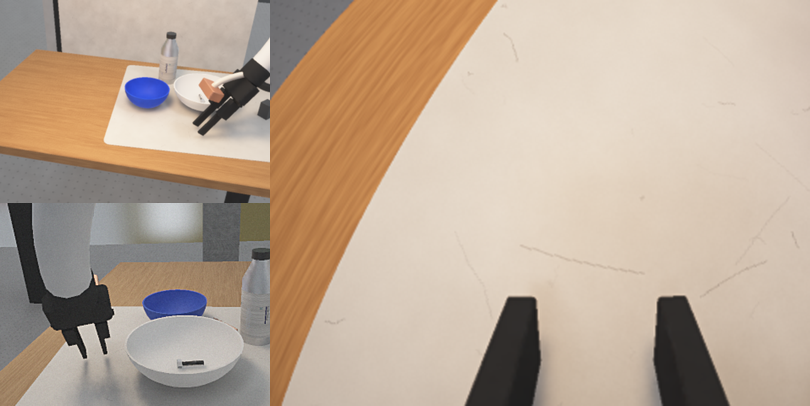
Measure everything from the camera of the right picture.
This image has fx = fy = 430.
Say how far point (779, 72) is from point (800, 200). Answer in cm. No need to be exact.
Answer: 5
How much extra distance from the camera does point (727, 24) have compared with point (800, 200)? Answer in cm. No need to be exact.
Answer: 3
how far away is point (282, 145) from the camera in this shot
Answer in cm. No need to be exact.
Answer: 14
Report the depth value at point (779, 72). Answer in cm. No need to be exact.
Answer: 14
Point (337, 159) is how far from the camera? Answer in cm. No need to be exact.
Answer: 14
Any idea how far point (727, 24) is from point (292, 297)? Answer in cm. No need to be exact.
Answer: 19
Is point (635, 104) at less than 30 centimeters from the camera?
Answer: Yes.
